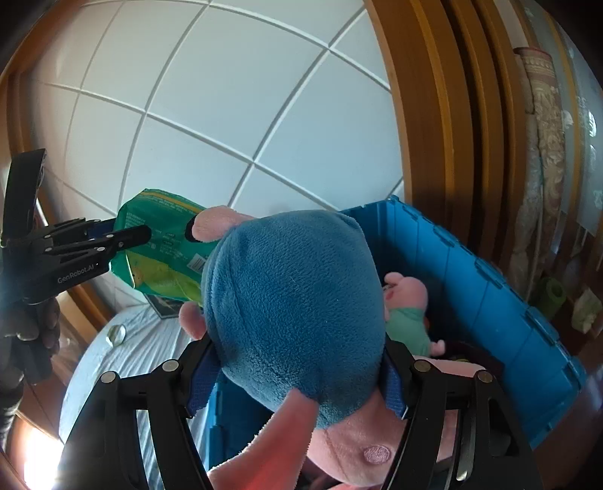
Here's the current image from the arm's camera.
So which is further, the green-shirted pig at (409,313) or the surface at (216,319)? Return JSON.
Answer: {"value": "green-shirted pig at (409,313)"}
So which is further, the surface at (465,350) or the big blue pig plush at (297,309)? Return JSON.
Answer: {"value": "surface at (465,350)"}
So which is further, the surface at (398,236) or the surface at (314,328)? Return JSON.
Answer: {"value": "surface at (398,236)"}
So which is further, the surface at (379,423) or the surface at (467,101)? Return JSON.
Answer: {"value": "surface at (467,101)"}
What depth would a depth sensor at the camera report for the surface at (302,192) (cm)? Return JSON.
Answer: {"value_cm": 70.2}
What distance separates the big blue pig plush at (297,309) from the surface at (467,101) (cm)? Return JSON.
Answer: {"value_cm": 68.8}
Give me the direct distance from the green-shirted pig at (409,313) to the surface at (314,328). Report lengths in cm. Return JSON.
Answer: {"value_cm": 31.4}
